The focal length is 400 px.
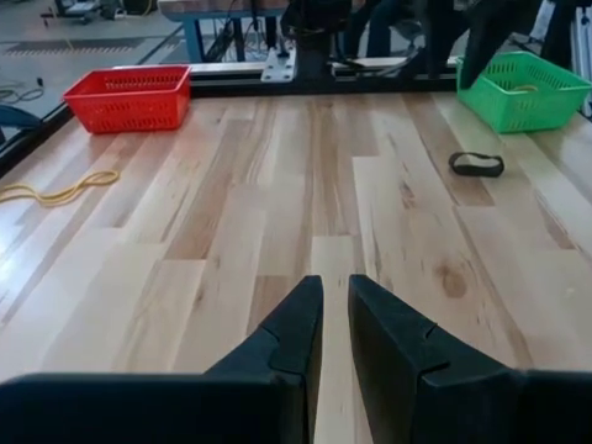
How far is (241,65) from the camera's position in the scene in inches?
28.61

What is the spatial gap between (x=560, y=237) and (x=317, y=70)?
0.424 m

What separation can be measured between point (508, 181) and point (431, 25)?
17.6 cm

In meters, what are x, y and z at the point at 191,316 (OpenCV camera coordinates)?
(-0.076, 0.069, 0.290)

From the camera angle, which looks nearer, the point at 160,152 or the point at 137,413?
the point at 137,413

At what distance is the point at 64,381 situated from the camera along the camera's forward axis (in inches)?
1.38

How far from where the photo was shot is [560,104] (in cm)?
46.7

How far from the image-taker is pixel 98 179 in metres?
0.453

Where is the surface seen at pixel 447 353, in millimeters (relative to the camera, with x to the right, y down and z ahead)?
(24, 21, 64)

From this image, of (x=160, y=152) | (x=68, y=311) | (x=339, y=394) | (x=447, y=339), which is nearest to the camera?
(x=447, y=339)

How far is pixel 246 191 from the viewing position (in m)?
0.418

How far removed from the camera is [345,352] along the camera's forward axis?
0.260 metres

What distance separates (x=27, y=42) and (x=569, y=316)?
5.774 metres

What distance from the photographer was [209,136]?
0.529 metres

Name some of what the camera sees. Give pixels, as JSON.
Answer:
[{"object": "black rubber band", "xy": [476, 163]}]

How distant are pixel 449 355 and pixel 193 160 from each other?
0.448 meters

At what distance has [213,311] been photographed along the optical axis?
29.4cm

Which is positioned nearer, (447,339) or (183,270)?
(447,339)
